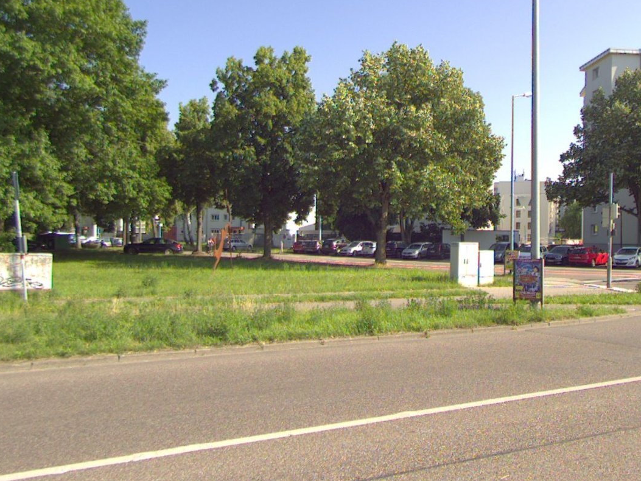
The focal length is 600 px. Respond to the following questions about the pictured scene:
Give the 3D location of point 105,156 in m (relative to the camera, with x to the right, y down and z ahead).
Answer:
(-12.69, -4.81, 36.29)

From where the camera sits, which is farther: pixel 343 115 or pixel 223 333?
pixel 343 115

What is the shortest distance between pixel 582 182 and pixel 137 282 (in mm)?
47787

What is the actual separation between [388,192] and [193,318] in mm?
25396

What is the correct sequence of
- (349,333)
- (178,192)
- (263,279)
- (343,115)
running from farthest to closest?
(178,192), (343,115), (263,279), (349,333)

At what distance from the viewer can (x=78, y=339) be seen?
8.13 meters

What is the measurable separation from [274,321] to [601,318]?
6.61 metres

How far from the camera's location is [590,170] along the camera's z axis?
57.6 meters

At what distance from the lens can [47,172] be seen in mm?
31835

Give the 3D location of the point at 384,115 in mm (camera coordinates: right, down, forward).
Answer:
(3060, -5718, 28297)

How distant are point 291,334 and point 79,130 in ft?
98.7

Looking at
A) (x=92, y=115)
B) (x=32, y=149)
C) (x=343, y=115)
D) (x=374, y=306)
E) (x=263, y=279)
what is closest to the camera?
(x=374, y=306)

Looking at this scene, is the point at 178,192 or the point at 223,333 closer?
the point at 223,333

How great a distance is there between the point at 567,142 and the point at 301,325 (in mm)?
56254

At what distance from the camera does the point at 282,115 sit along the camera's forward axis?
128 feet

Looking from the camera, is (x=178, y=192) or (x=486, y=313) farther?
(x=178, y=192)

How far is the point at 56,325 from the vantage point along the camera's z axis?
360 inches

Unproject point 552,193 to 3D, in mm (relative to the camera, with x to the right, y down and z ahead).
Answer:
(23441, -4498, 59100)

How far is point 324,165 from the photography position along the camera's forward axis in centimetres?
2961

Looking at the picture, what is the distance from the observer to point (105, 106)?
39752 mm

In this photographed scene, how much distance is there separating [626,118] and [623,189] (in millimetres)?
15010

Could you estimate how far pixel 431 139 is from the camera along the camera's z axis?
28.3 meters

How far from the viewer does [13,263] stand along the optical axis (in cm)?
1558
